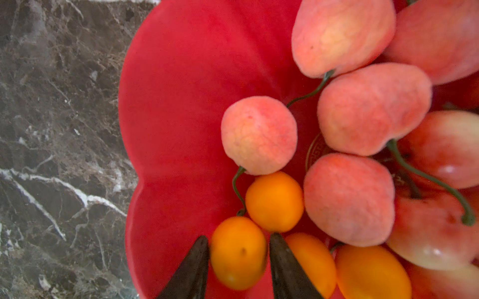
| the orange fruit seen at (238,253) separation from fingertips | 1.5 centimeters. |
